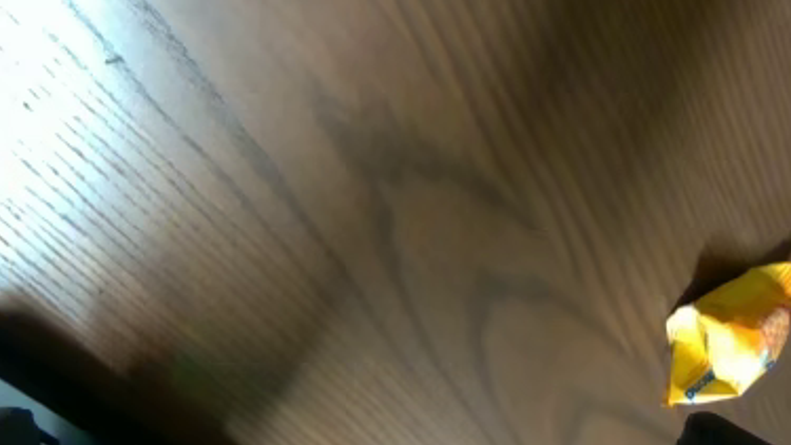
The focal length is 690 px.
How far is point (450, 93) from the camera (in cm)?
26.2
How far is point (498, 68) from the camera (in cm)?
26.0
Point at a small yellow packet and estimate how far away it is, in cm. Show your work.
Pixel: (728, 330)
Edges: (711, 293), (756, 376)
Size in pixels = sqrt((756 - 711)^2 + (376 - 293)^2) = 94 px
Physical size ≈ 4.4 cm
Depth = focal length * physical size / size in pixels = 690 * 4.4 / 94 = 32.3 cm
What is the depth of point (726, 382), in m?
0.335
